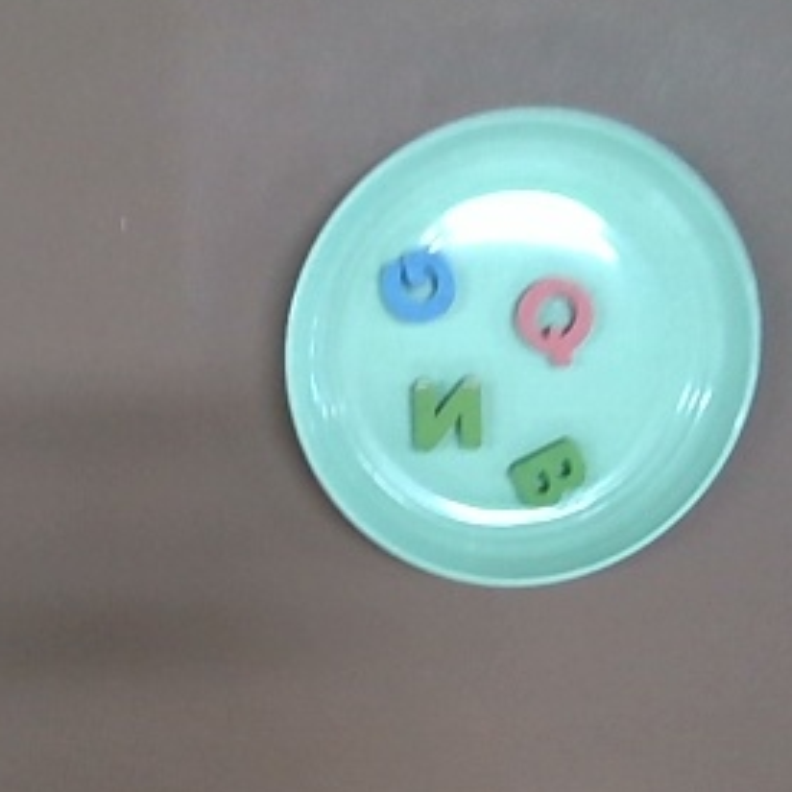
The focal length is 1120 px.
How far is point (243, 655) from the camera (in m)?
0.533
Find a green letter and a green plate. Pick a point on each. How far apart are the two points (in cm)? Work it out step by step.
Green letter: pixel (542, 476), depth ≈ 50.0 cm
Green plate: pixel (522, 341), depth ≈ 48.5 cm
Difference in the image plane ≈ 5.9 cm
Depth difference = 50.0 − 48.5 = 1.5 cm
Distance = √(difference in the image plane² + depth difference²) = √(5.9² + 1.5²) = 6.1 cm
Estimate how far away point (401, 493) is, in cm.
50.0
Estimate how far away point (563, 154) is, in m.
0.458
